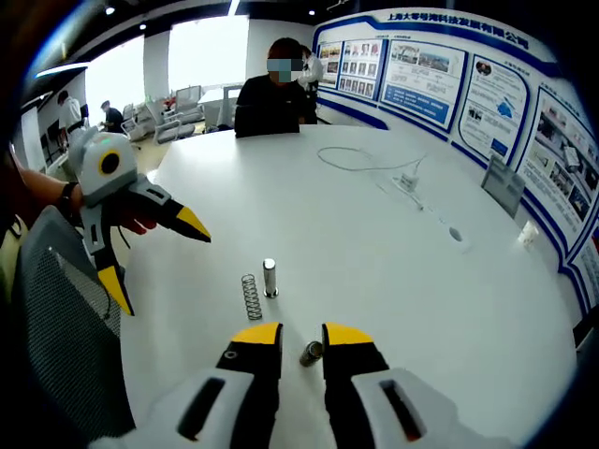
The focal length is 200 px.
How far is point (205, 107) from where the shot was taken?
5.215ft

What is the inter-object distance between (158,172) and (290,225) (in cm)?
39.6

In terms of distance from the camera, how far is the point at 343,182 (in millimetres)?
411

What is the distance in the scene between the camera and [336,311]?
0.21 meters

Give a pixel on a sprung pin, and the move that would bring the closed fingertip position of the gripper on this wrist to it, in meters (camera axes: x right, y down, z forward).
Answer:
[313,354], offset (0.003, 0.027, -0.003)

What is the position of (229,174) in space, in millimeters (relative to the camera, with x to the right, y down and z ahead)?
(-160, -122, 397)

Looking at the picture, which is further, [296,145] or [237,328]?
[296,145]

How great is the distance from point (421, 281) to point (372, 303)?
3.72 inches

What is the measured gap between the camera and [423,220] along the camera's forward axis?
13.86 inches

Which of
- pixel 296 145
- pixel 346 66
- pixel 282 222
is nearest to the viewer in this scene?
pixel 282 222

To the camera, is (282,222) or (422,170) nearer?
(282,222)

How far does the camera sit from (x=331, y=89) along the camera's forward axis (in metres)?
3.05

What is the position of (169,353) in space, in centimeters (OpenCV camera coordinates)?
(-14.1, 13.0, 14.3)

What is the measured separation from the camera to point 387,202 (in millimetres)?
377

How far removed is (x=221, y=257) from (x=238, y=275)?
3.8 centimetres

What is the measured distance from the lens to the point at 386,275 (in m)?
0.25

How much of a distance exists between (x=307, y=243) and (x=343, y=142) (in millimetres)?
490

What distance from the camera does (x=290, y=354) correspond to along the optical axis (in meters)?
0.17
